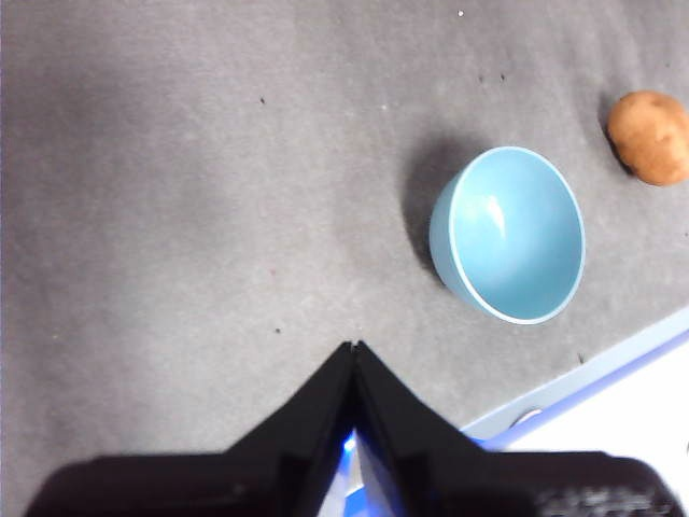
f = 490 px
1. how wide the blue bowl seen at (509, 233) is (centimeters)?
11.9 centimeters or so.
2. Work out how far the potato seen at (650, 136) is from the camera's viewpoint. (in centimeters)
Depth: 43.6 centimeters.
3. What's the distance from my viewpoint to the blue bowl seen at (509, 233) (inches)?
It's roughly 15.2 inches from the lens.
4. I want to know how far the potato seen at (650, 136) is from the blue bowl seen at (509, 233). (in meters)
I'd say 0.173 meters.
